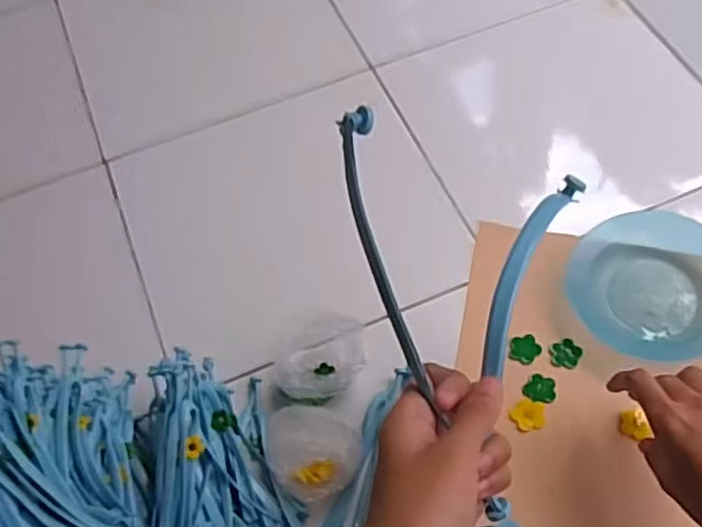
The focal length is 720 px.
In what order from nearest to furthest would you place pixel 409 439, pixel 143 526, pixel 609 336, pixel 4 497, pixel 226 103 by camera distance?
1. pixel 409 439
2. pixel 609 336
3. pixel 4 497
4. pixel 143 526
5. pixel 226 103

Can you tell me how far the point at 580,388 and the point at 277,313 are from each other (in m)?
0.478

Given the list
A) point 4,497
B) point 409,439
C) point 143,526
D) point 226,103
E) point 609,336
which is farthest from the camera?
point 226,103

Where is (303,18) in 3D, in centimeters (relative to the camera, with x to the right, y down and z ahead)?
(-7.4, -40.9, 129.7)

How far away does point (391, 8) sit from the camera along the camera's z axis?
1.259 metres

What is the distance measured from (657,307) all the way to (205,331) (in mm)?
539

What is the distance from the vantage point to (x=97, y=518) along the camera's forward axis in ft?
2.119

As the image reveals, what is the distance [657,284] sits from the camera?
530 millimetres

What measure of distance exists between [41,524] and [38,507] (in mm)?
16

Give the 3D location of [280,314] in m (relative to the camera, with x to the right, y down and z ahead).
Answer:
(-0.084, 0.066, 0.906)

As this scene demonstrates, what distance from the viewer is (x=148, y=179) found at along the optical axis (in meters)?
0.915

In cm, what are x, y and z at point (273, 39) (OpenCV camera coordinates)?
(-12.4, -37.4, 130.2)

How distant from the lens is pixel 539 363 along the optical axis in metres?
0.519

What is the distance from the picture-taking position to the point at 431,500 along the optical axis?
0.866 ft

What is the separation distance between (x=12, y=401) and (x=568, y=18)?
874 mm

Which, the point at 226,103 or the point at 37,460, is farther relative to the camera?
the point at 226,103

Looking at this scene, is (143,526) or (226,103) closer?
(143,526)

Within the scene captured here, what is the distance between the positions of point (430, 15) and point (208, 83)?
390 mm

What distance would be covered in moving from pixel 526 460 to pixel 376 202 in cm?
55.0

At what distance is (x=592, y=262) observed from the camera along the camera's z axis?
54.0 centimetres

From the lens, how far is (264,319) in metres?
0.901

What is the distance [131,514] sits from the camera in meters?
0.678
